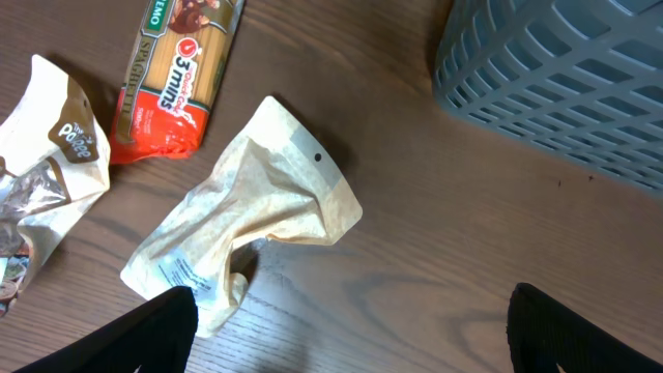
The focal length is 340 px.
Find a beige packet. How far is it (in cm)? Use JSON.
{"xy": [275, 195], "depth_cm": 29.9}
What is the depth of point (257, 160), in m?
0.320
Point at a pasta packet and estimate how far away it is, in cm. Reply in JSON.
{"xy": [188, 26], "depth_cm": 30.7}
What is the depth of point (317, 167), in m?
0.314
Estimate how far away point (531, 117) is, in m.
0.263
